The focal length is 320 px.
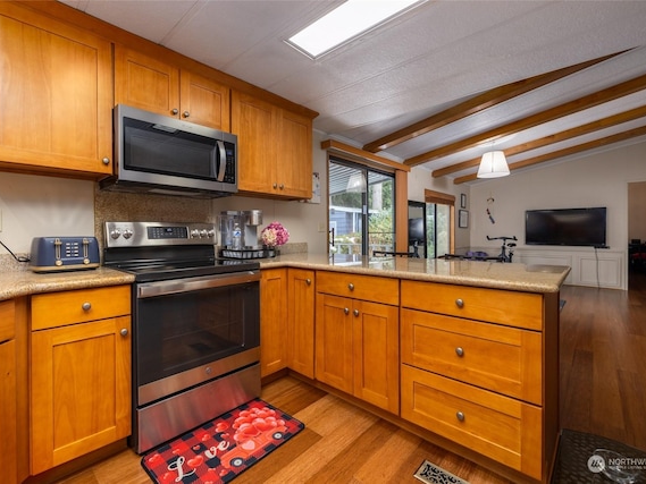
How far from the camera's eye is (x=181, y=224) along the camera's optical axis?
2.04 m

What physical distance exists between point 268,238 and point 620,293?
6661mm

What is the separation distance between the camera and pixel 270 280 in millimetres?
2060

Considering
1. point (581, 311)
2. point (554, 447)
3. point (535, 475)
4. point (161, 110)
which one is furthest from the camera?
point (581, 311)

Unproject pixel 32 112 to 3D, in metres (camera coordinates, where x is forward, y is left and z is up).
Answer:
(1.35, 1.30, 0.58)

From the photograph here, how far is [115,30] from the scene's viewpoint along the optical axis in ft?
5.17

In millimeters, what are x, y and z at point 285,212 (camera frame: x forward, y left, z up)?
(2928, 355, 276)

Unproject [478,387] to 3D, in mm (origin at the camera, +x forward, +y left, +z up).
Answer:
(1391, -661, -621)

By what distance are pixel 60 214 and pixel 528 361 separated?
233 cm

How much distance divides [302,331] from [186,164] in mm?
1274

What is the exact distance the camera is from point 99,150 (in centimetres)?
154

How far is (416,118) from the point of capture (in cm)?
344

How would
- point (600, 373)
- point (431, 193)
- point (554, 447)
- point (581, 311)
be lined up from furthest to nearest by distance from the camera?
1. point (431, 193)
2. point (581, 311)
3. point (600, 373)
4. point (554, 447)

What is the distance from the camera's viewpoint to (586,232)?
6.43 m

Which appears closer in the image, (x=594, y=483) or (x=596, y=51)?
(x=594, y=483)

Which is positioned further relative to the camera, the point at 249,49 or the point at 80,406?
the point at 249,49

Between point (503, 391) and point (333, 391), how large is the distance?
3.32ft

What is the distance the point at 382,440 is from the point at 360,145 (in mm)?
3119

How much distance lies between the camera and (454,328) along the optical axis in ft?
4.74

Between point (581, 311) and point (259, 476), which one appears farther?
point (581, 311)

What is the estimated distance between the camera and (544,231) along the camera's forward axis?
684cm

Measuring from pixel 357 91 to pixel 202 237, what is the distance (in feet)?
5.06

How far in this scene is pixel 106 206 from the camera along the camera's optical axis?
181 cm
